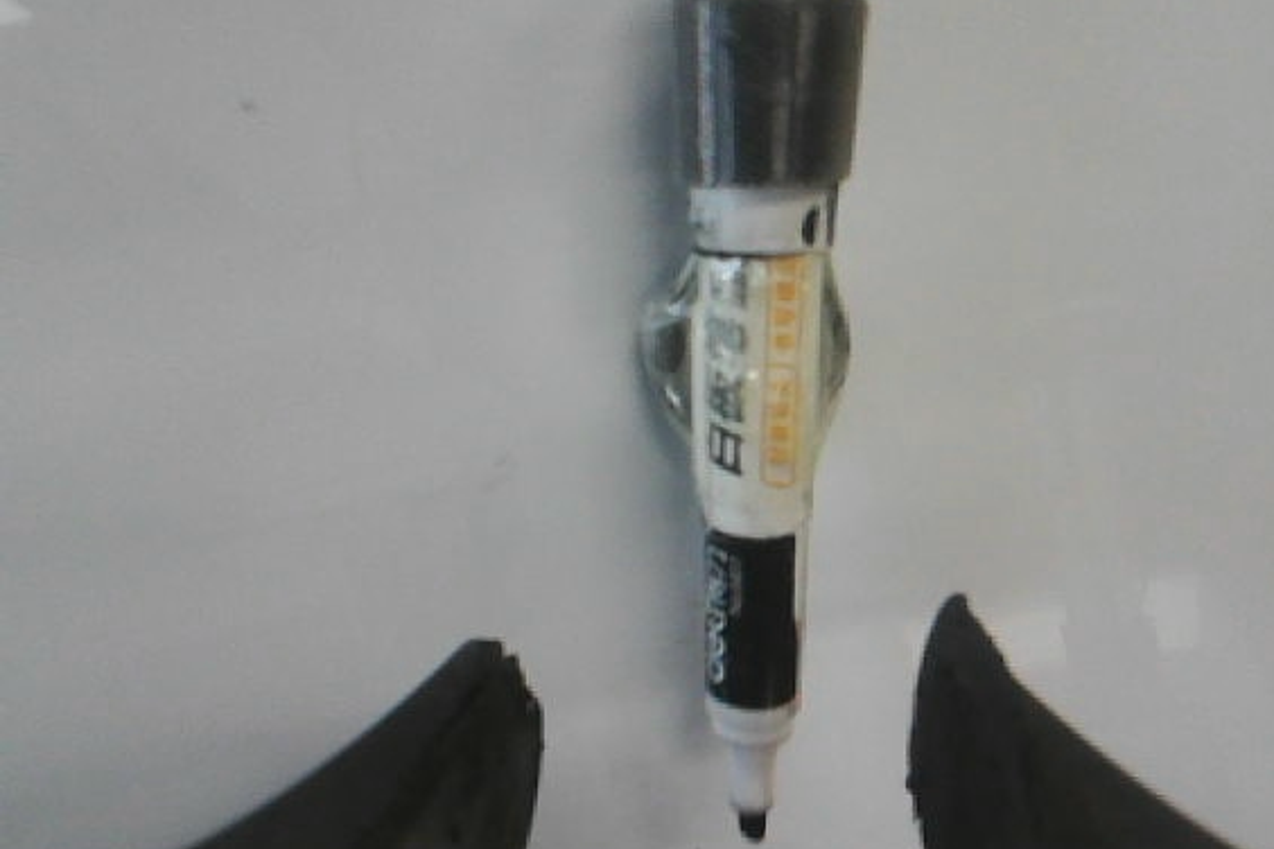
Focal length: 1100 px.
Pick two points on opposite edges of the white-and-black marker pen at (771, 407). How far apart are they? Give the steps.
Real size ≈ 2.4 cm
Edges: (664, 399), (830, 412)
Size in pixels = √((830 - 664)² + (412 - 399)²) = 167 px
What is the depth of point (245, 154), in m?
0.149
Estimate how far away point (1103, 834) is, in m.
0.080
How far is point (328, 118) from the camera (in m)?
0.147
